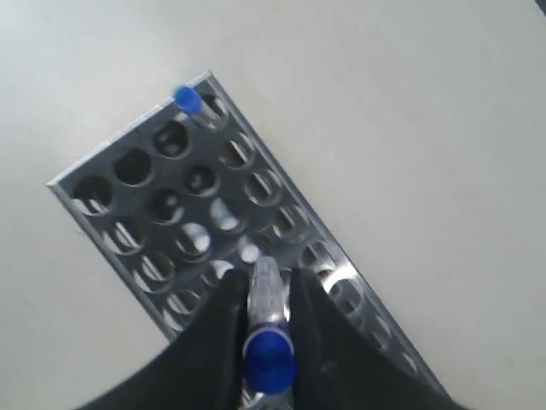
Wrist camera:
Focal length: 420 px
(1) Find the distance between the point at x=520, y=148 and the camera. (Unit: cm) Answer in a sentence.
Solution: The distance between the lens and the point at x=520, y=148 is 37.5 cm.
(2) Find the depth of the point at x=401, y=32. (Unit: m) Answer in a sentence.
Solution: The estimated depth of the point at x=401, y=32 from the camera is 0.363 m.
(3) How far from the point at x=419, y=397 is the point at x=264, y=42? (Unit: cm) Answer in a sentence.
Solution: The segment joining the point at x=264, y=42 and the point at x=419, y=397 has a length of 31.7 cm.
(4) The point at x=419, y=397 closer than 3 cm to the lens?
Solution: no
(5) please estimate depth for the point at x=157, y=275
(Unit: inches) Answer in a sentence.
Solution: In this image, the depth of the point at x=157, y=275 is roughly 9.2 in.
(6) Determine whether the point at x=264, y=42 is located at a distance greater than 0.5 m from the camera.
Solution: no
